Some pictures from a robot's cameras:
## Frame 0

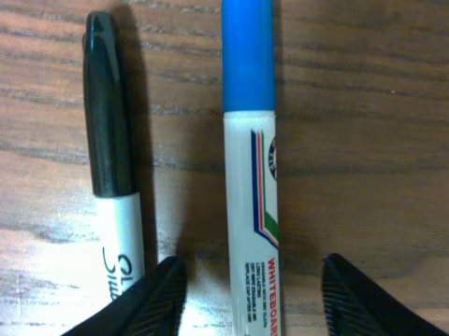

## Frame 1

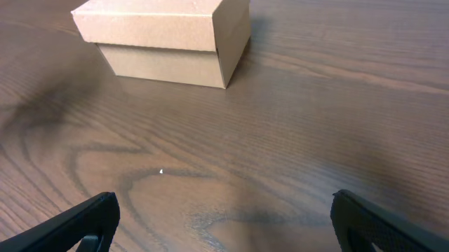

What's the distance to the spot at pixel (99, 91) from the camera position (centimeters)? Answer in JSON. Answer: {"result_cm": 35}
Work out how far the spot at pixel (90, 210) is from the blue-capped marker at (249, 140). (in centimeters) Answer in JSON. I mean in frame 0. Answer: {"result_cm": 6}
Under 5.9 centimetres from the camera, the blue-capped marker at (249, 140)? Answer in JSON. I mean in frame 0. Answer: {"result": false}
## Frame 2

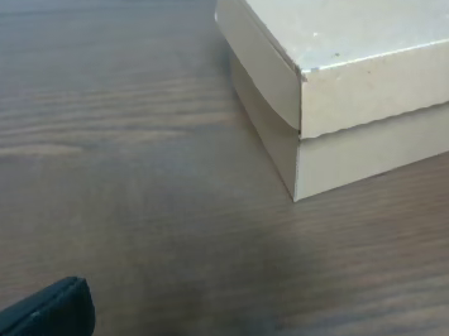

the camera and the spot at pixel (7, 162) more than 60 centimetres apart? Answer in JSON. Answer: {"result": false}
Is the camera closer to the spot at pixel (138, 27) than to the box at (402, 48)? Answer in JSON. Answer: {"result": false}
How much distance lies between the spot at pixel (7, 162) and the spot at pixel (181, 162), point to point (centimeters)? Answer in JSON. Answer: {"result_cm": 12}
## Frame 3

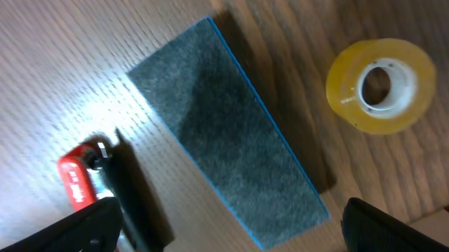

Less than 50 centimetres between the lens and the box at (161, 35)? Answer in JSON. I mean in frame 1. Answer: {"result": true}
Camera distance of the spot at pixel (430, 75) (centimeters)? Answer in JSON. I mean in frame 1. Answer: {"result_cm": 27}
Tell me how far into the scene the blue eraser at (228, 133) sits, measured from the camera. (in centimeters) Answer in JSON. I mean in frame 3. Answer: {"result_cm": 13}
